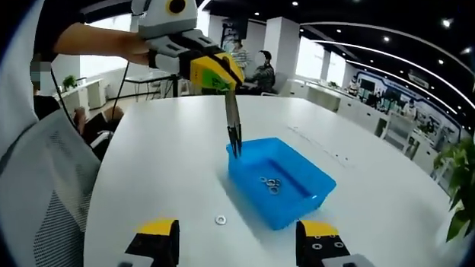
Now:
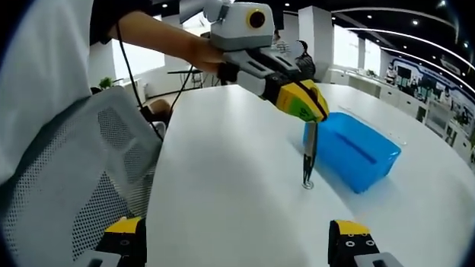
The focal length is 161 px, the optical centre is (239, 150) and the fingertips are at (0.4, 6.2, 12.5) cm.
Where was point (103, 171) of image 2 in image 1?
[53, 191]
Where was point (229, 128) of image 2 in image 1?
[169, 144]
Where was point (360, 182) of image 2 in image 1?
[281, 219]
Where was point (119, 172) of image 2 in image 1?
[65, 192]
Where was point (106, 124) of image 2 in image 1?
[51, 147]
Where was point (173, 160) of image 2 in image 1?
[106, 183]
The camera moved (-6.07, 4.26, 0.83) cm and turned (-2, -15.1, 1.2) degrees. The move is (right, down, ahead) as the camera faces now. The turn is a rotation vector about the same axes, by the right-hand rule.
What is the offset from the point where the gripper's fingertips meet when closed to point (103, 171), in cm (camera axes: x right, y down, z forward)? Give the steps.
Match in image 1: (53, 191)
Lens distortion: too large to triangulate
Estimated depth ≈ 16.7 cm
Right of the camera ≈ -19.1 cm
Down from the camera ≈ 3.0 cm
From the fingertips = (right, down, depth) - fingertips = (-19.1, 3.0, 16.7) - (0.4, 6.2, 12.5) = (-19.5, -3.2, 4.2) cm
Between the fingers? no
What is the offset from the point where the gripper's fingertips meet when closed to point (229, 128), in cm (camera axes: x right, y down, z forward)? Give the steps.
Match in image 1: (169, 144)
Lens distortion: too large to triangulate
Estimated depth ≈ 35.5 cm
Right of the camera = (x - centre x) × depth / focal length = (229 - 239) × 35.5 / 161 = -2.2 cm
Down from the camera = (y - centre y) × depth / focal length = (128 - 150) × 35.5 / 161 = -4.9 cm
From the fingertips = (right, down, depth) - fingertips = (-2.2, -4.9, 35.5) - (0.4, 6.2, 12.5) = (-2.6, -11.1, 23.0) cm
Between the fingers? no
